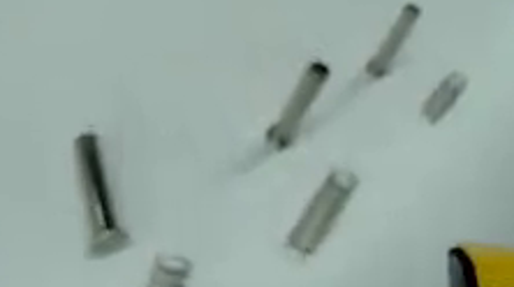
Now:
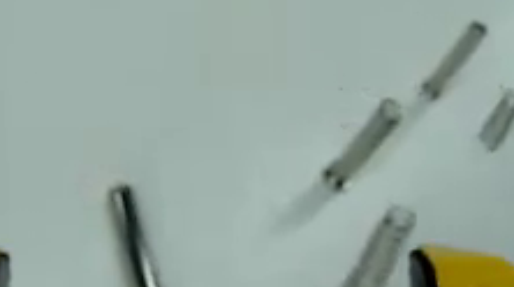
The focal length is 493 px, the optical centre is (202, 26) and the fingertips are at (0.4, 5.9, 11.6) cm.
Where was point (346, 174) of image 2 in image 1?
[289, 136]
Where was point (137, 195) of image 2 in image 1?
[102, 142]
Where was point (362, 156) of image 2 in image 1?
[301, 115]
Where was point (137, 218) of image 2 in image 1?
[101, 160]
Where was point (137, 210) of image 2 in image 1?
[102, 154]
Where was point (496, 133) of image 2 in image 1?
[437, 108]
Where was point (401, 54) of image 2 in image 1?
[355, 35]
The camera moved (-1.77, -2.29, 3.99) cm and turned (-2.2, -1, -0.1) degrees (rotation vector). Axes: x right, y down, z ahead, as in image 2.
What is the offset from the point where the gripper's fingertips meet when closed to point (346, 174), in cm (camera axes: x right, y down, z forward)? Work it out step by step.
Same point in image 1: (289, 136)
Lens distortion: too large to triangulate
Depth ≈ 21.9 cm
Right of the camera ≈ 6.8 cm
Down from the camera ≈ 7.0 cm
From the fingertips = (right, down, depth) − fingertips = (6.8, 7.0, 21.9) − (0.4, 5.9, 11.6) = (6.4, 1.1, 10.3) cm
Between the fingers? no
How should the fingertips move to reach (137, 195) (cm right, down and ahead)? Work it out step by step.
Same point in image 1: (102, 142)
Lens distortion: small
With the camera's turn undone = (102, 142) rotated by (2.2, 1, 0.1) degrees = (112, 122)
Parallax in y = 122 − 195 = -73 px
Pixels from centre = 122 − 26 = 96 px
Depth = (focal length × move down − pixels from centre × move ahead) / parallax = (493 × (-2.29) − 96 × 3.99) / (-73) = (-1128.97 − 383.04) / (-73) = -1512.01 / (-73) = 20.7 cm
Right of the camera ≈ -2.8 cm
Down from the camera ≈ 7.5 cm
From the fingertips = (right, down, depth) − fingertips = (-2.8, 7.5, 20.7) − (0.4, 5.9, 11.6) = (-3.2, 1.6, 9.1) cm
Between the fingers? no
